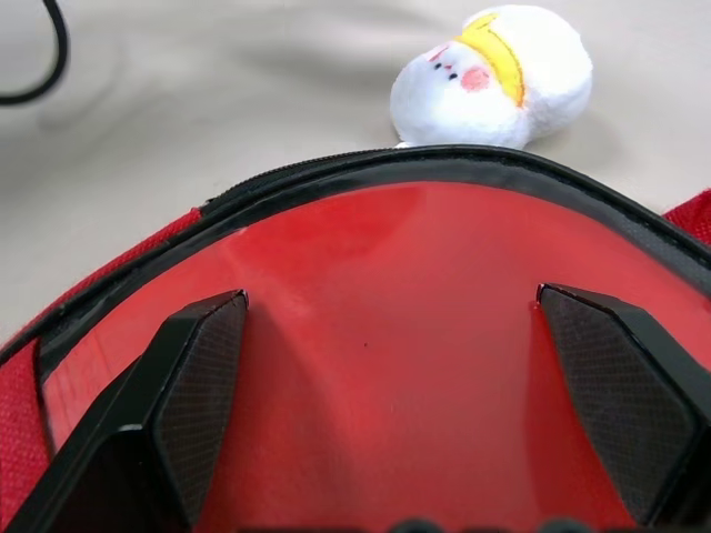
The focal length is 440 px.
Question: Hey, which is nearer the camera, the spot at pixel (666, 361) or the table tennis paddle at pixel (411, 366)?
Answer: the spot at pixel (666, 361)

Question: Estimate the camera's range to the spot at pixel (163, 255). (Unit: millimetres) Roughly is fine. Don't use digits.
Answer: one hundred thirteen millimetres

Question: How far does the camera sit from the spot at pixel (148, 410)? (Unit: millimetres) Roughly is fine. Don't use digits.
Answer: fifty-nine millimetres

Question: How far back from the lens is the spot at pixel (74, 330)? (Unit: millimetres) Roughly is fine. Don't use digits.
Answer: one hundred nine millimetres

